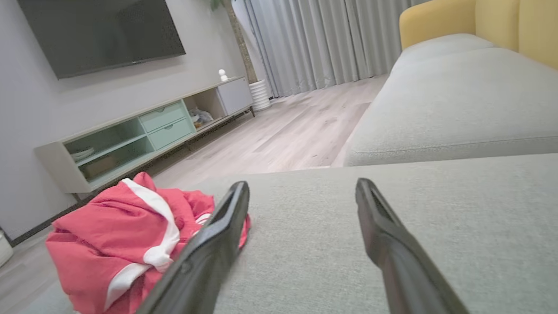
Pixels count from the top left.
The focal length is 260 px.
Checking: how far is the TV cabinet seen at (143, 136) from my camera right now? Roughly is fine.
2.1 metres.

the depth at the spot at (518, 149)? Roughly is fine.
0.4 metres.

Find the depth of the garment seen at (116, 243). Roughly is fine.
0.3 metres.

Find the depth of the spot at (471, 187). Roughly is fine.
0.3 metres.

